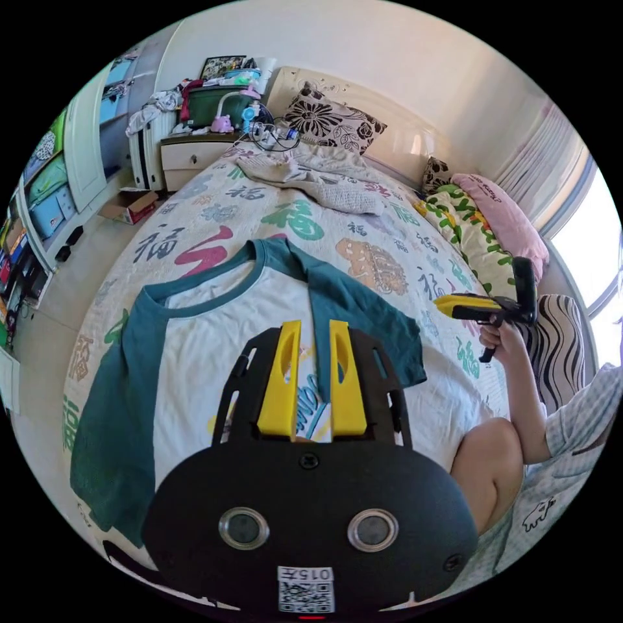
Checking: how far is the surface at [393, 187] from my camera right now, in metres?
About 0.88 m
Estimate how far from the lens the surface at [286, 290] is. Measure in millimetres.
About 291 mm
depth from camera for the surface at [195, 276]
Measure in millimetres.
About 256 mm
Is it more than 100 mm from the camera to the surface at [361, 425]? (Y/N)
N
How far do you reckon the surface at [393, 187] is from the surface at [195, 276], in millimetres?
About 1168 mm
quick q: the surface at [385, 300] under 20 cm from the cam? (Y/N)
N
